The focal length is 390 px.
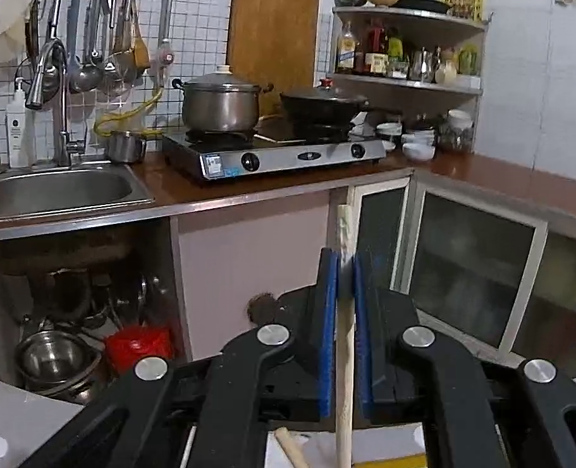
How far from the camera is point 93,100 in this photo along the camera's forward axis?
115.5cm

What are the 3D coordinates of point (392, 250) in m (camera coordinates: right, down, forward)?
(0.407, 0.071, 1.507)

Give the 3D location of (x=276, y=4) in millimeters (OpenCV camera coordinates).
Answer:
(-72, -933, 1417)

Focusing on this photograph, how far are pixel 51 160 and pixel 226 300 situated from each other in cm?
76.4

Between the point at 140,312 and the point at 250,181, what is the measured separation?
24.43 inches

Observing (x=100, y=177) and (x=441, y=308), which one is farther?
(x=441, y=308)

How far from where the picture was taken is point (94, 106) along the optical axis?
3.814 ft

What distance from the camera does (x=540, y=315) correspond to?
1125mm

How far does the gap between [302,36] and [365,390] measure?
5.641 ft

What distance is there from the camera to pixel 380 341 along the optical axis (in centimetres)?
8.3

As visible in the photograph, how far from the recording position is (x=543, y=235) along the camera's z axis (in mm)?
1030

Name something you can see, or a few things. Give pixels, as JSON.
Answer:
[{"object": "pale wooden chopstick", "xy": [342, 401]}]

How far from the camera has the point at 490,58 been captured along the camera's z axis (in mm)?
1534

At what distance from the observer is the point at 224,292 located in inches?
45.02

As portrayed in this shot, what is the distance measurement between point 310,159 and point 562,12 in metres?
1.31

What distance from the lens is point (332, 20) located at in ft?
5.32

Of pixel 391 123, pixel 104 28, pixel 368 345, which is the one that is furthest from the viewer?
pixel 391 123

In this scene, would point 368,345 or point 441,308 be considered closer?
point 368,345
